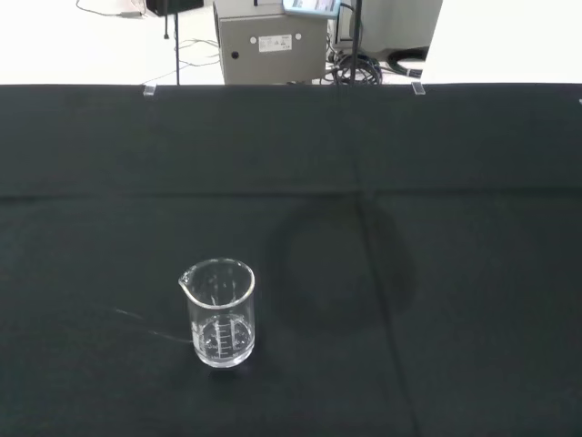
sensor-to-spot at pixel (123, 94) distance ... 1.000 m
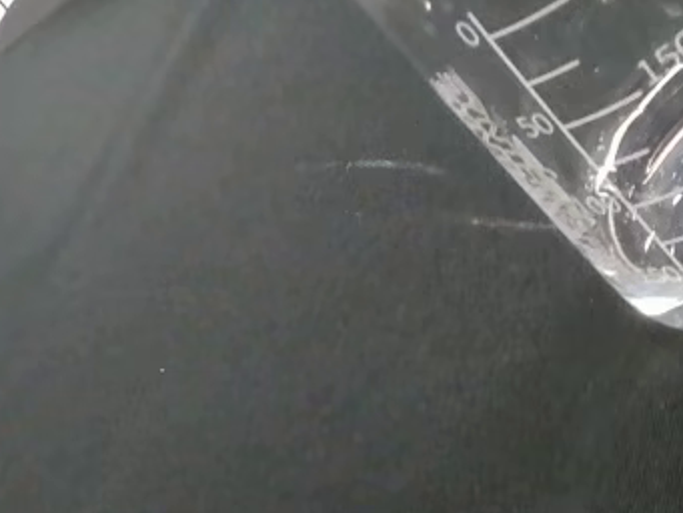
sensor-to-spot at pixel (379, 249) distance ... 0.286 m
